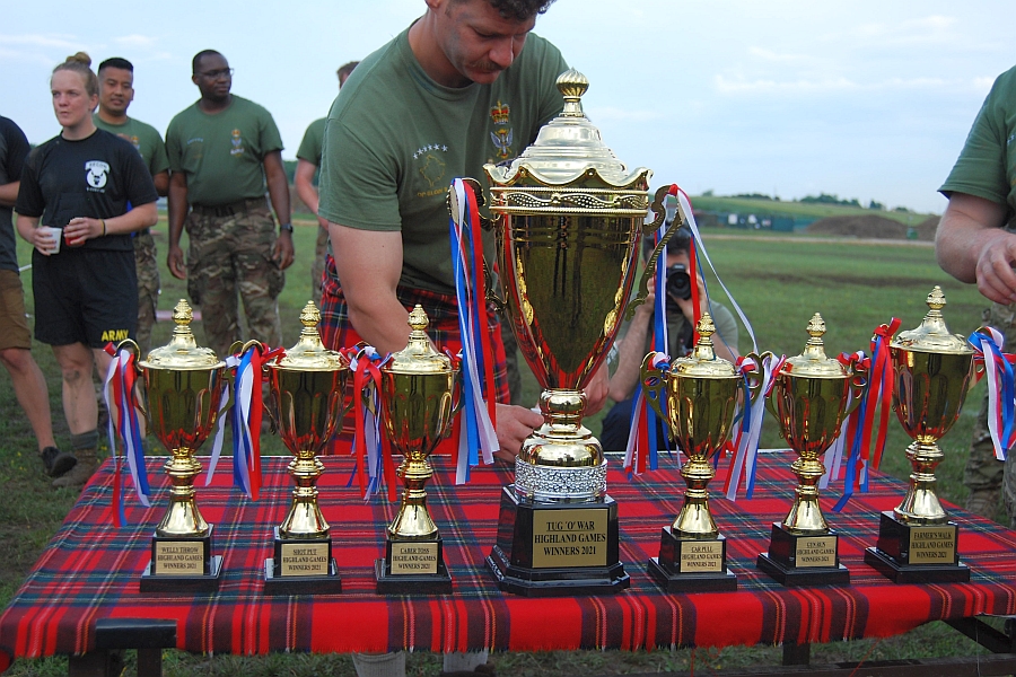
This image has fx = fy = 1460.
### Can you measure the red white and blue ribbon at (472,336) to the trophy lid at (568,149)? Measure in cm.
26.7 centimeters

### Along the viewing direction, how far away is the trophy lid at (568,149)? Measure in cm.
174.8 centimeters

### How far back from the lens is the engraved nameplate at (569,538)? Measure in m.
1.723 meters

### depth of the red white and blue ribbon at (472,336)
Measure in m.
1.836 meters

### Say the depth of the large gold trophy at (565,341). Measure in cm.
177.3 centimeters

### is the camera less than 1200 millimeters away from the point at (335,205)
No

